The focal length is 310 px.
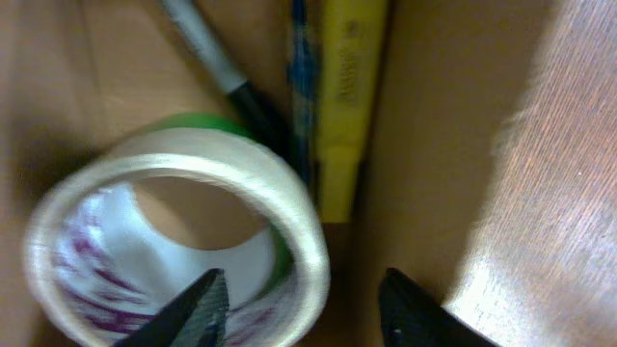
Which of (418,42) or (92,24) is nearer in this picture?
(418,42)

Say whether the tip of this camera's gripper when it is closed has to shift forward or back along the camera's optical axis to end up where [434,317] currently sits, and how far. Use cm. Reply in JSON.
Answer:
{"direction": "back", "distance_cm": 3.2}

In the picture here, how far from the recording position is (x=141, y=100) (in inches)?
5.91

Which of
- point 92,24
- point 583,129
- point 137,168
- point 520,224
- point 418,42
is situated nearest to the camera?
point 137,168

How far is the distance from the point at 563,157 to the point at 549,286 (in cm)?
10.1

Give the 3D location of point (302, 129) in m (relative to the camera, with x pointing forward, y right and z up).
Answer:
(0.151, -0.004, 0.021)

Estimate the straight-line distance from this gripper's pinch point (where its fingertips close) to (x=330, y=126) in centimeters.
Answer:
7.6

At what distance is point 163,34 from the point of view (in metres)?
0.138

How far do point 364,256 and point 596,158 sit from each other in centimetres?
14.5

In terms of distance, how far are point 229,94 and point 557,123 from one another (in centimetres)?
17.2

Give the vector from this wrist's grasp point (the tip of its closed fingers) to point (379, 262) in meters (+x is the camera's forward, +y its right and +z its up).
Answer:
(0.045, 0.032, -0.006)

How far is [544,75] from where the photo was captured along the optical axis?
0.155 meters

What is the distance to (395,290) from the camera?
7.9 centimetres

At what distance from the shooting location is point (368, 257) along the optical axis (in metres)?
0.154

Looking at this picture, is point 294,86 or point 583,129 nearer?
point 294,86

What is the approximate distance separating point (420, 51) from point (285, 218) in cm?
7.5

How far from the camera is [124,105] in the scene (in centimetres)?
15.1

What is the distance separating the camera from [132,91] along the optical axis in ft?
0.486

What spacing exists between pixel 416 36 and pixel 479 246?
0.483 ft

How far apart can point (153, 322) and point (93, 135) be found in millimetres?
129

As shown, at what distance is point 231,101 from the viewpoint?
148 mm

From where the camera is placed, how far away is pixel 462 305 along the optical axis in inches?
8.72

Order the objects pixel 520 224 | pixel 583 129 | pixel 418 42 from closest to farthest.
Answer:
pixel 418 42
pixel 583 129
pixel 520 224

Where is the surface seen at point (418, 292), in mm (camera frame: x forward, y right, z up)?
(74, 26, -28)

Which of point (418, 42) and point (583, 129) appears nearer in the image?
point (418, 42)

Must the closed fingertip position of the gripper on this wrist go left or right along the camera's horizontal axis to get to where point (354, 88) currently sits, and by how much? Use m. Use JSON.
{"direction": "right", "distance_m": 0.021}

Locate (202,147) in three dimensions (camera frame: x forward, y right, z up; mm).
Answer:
(97, -33, 8)
